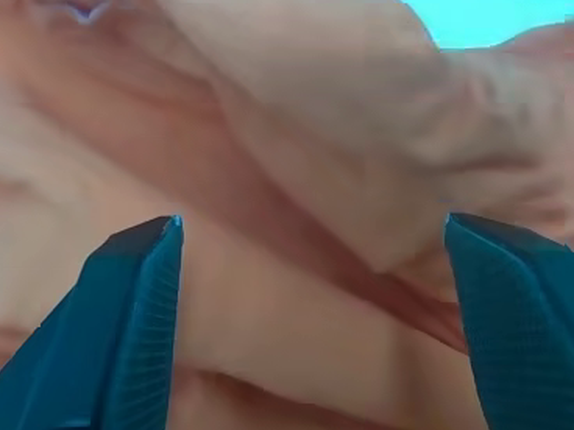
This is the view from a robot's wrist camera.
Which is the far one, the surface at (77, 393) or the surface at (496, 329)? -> The surface at (496, 329)
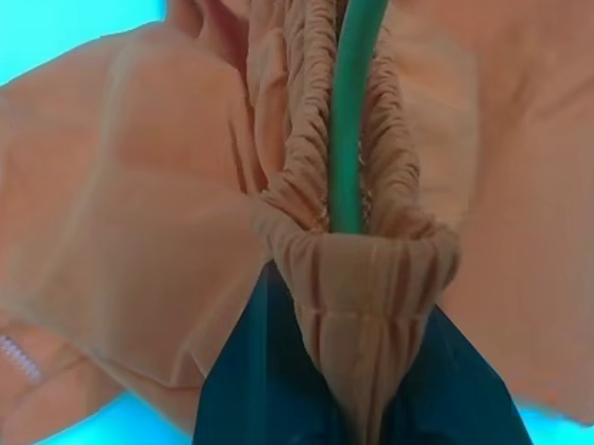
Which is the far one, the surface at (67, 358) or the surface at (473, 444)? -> The surface at (67, 358)
